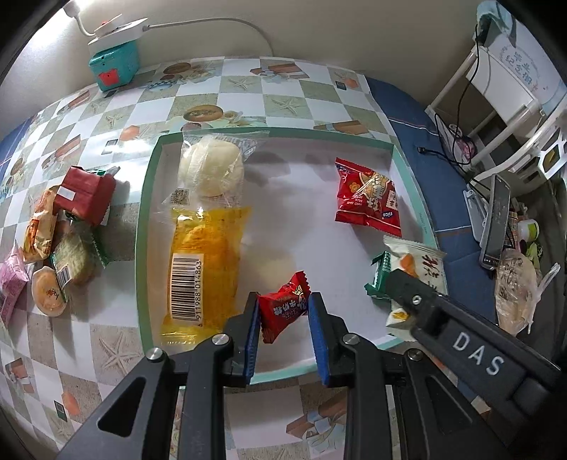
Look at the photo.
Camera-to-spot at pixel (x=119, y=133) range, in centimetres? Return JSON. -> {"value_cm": 20.4}
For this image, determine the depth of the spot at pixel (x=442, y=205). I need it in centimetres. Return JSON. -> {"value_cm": 27.5}
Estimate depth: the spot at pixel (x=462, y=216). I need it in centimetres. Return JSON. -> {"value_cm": 28.2}
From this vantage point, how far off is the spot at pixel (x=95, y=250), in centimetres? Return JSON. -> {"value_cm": 15.6}
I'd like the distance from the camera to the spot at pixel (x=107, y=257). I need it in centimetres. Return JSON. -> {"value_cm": 16.0}
